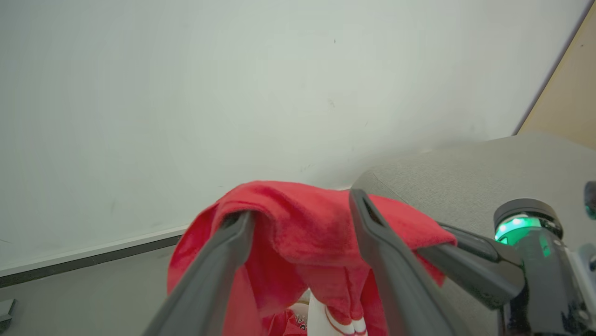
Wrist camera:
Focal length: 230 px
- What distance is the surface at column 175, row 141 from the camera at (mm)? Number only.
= 573
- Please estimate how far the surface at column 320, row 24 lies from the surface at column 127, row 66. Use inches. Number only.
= 18
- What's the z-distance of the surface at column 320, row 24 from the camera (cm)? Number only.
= 57
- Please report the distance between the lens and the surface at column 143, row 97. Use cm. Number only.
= 49
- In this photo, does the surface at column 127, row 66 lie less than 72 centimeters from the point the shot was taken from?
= Yes
